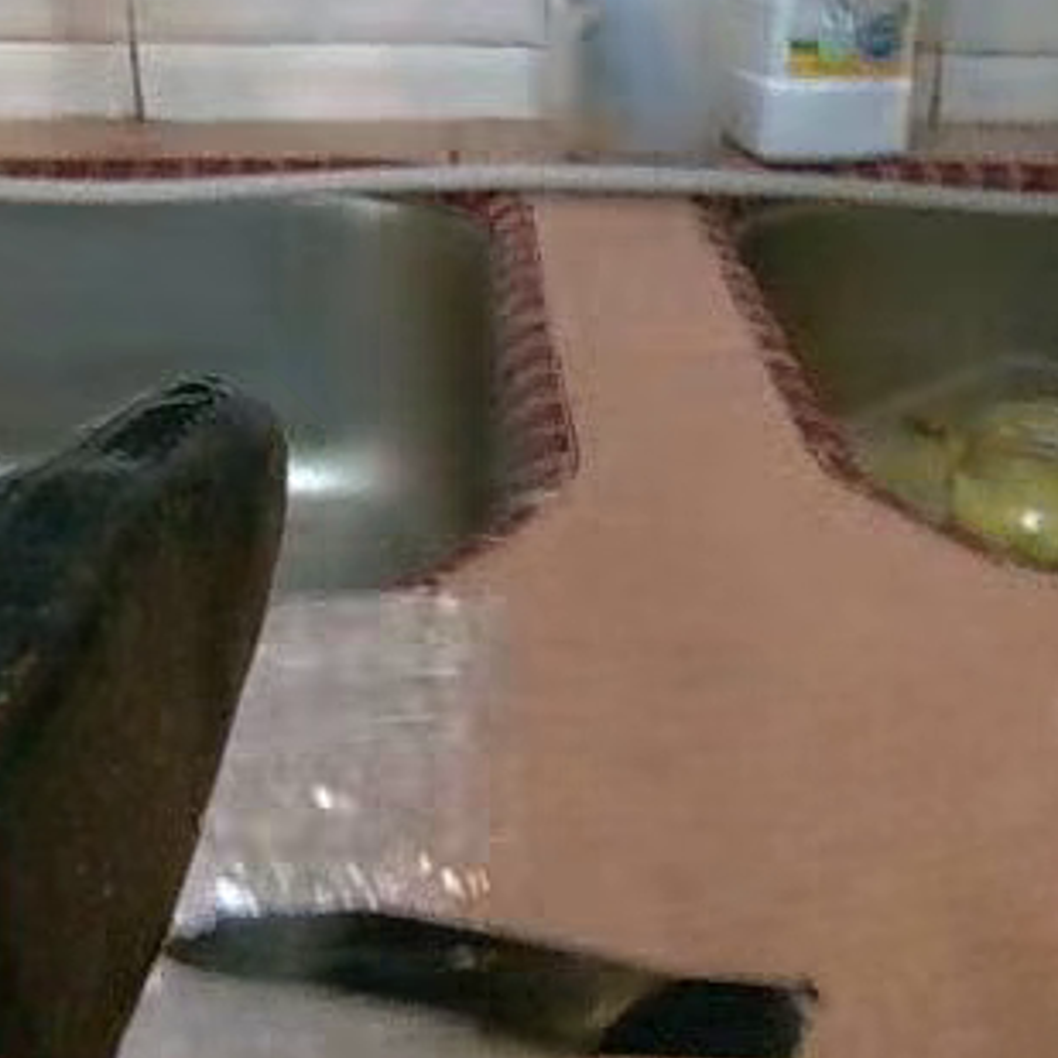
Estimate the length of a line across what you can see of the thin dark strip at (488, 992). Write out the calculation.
Actual size ≈ 1.5 cm
Opposite edges: (481, 1033), (500, 928)
Size in the image = sqrt((500 - 481)^2 + (1033 - 928)^2) = 107 px
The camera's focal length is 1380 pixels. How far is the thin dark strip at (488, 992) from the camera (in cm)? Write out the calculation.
Depth = focal length * actual size / size in the image = 1380 * 1.5 / 107 = 19.3 cm
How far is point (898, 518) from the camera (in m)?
0.333
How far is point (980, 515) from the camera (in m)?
0.409
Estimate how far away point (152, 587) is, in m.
0.077
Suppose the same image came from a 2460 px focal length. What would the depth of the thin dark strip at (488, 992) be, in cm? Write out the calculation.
Depth = focal length * actual size / size in the image = 2460 * 1.5 / 107 = 34.5 cm
